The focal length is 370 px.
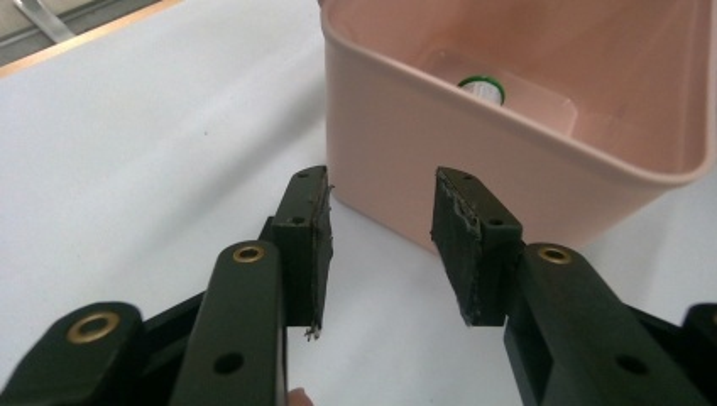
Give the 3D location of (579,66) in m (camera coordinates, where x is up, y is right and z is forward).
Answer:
(0.114, 0.184, 0.304)

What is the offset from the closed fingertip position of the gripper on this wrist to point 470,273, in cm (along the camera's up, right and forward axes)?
(-1.4, 1.6, -2.9)

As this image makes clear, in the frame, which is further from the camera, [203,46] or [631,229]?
[203,46]

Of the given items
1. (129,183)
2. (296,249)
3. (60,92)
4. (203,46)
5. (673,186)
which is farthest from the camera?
(203,46)

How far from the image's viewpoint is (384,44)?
25.4 cm

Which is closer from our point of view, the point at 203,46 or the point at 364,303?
the point at 364,303

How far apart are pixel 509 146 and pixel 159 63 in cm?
30.1

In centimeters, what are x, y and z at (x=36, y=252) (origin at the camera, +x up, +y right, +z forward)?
(-3.0, -19.2, 21.7)

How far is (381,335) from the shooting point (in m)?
0.210

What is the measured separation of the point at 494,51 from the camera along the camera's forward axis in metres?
0.335

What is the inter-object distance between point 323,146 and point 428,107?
0.144 metres

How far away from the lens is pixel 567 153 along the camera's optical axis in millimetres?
129

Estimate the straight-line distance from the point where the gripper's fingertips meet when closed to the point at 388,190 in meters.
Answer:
0.098

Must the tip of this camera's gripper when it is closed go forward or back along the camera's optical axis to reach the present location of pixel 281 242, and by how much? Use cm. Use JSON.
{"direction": "back", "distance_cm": 3.2}

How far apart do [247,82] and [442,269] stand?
0.219 metres

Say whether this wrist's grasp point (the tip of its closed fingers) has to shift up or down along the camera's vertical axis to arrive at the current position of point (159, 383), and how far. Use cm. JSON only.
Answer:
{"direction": "down", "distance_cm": 2.9}

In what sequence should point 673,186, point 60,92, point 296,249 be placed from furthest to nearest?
1. point 60,92
2. point 673,186
3. point 296,249

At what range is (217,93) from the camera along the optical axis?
29.8 cm

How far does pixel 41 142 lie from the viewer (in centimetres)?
25.8

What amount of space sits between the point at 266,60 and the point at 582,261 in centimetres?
31.5

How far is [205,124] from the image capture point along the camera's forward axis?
280 millimetres

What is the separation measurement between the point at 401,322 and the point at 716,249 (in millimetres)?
238

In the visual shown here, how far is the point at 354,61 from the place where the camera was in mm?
147

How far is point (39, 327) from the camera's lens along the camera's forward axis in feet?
0.642

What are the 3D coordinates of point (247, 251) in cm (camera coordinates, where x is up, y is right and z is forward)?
(-1.0, -2.3, 7.7)

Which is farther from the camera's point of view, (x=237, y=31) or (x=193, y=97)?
(x=237, y=31)

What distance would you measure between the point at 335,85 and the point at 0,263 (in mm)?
221
